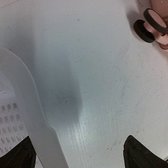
Prompt: Find the real distance, not the image one, between the surface at (53, 68) and the surface at (139, 85). In m, please. Leave out the unit.
Response: 0.157

Prompt: What's the distance to the caster wheel @ (151, 21) from the camera position? In m, please. Leave out the unit.
Response: 0.162

Prompt: Checking: how far is the surface at (163, 41) from my camera right now? In m, please. Leave out the unit.
Response: 0.181

Prompt: Figure out whether the surface at (139, 85) or the surface at (83, 164) is nearer the camera.
Response: surface at (83, 164)

Prompt: Which one is farther, camera-wise: the surface at (146, 104) or the surface at (85, 4)?
Response: surface at (146, 104)

Prompt: What distance is there between the surface at (85, 4) and the caster wheel @ (151, 21)? In m, please. Leave out the unit.
Response: 0.120

